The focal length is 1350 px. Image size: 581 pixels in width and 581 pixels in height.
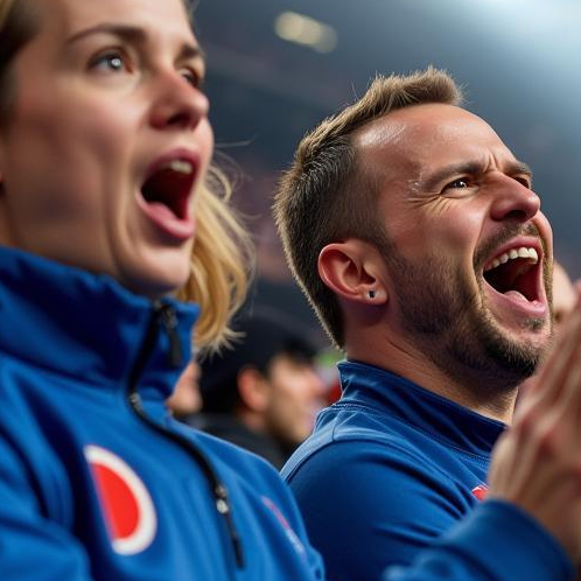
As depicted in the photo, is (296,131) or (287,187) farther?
(296,131)

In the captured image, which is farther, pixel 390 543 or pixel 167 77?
pixel 390 543

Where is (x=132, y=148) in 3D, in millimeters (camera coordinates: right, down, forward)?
(-138, -125, 1204)

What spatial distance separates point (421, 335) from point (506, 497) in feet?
2.74

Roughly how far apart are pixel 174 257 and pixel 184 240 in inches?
0.9

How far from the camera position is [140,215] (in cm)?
122

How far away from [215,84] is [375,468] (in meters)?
11.4

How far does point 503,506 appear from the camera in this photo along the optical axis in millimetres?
1035

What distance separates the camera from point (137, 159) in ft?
3.97

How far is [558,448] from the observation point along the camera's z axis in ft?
3.39

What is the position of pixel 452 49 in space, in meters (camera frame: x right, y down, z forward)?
(1.73, -2.58, 14.41)

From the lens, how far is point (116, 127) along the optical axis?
1192 mm

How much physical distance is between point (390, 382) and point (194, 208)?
0.56 meters

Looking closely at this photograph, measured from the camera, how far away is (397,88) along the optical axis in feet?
6.82

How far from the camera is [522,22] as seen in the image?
14.7 m

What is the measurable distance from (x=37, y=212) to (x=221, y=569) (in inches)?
13.6

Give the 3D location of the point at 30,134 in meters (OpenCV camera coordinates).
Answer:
(-0.22, -0.14, 1.20)

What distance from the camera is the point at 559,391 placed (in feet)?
3.45

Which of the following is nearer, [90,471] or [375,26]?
[90,471]

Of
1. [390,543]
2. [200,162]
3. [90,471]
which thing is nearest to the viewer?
[90,471]

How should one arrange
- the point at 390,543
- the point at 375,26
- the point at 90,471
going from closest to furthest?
the point at 90,471 < the point at 390,543 < the point at 375,26

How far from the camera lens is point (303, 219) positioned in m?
2.10

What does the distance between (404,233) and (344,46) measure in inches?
499
